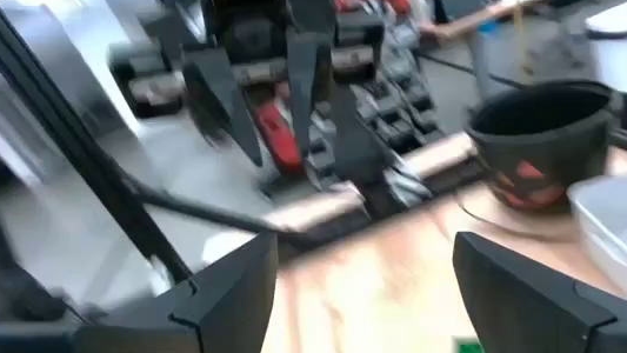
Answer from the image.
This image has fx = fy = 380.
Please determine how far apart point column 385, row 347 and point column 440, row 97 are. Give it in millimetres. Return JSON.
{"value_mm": 3114}
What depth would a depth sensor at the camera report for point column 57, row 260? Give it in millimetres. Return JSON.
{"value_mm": 3348}
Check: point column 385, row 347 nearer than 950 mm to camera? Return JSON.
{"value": true}
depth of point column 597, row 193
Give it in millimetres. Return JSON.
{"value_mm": 426}
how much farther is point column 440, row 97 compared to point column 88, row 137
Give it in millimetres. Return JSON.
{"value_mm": 2710}
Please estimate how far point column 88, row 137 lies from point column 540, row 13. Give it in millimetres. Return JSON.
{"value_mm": 3202}
